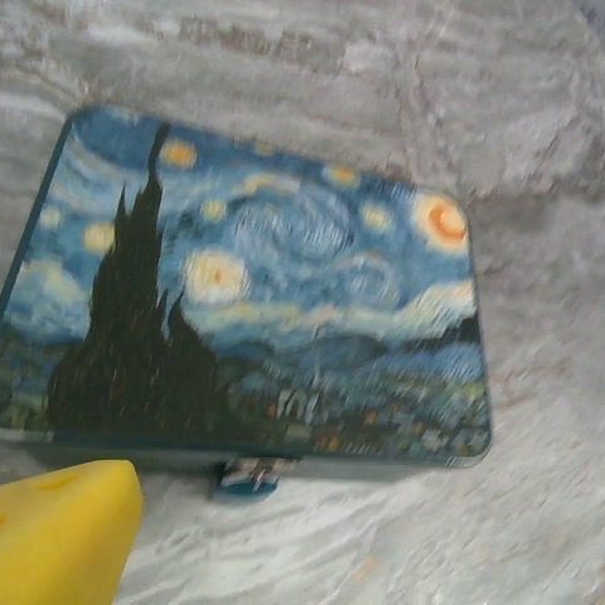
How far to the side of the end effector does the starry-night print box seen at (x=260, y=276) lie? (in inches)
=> 1.8 inches left
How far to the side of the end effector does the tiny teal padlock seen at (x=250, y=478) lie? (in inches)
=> 2.0 inches left
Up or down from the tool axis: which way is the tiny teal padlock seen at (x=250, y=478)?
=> down
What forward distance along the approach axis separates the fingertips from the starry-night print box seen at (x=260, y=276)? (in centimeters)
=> 10.2 centimeters
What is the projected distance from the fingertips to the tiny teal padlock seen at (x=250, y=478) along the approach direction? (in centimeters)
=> 7.1 centimeters
